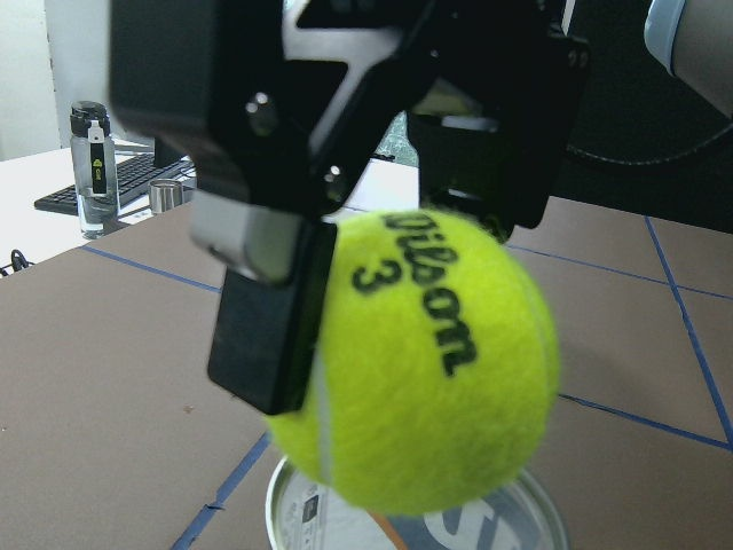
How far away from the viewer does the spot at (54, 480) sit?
38.1 cm.
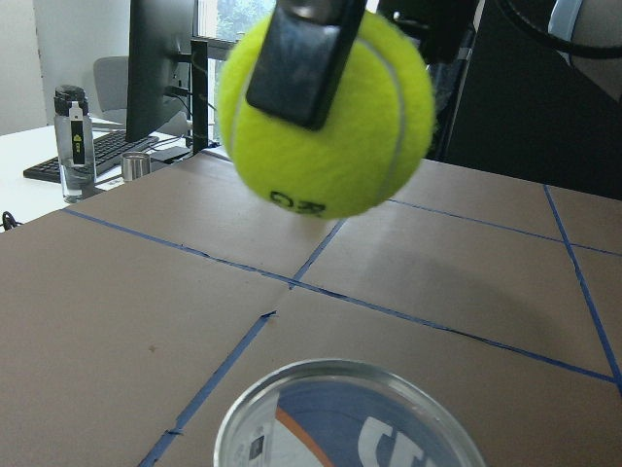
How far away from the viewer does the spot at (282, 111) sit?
12.3 cm.
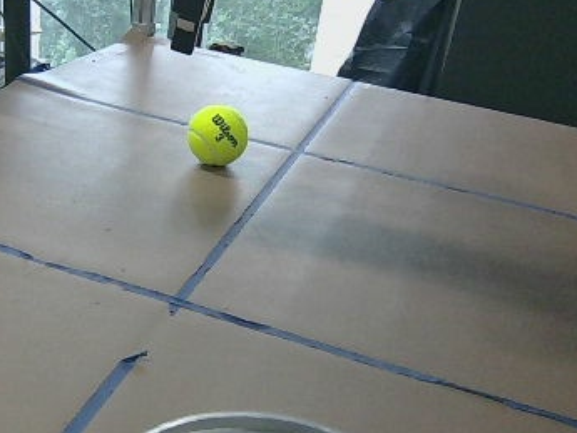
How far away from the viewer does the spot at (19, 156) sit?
80.6 cm.
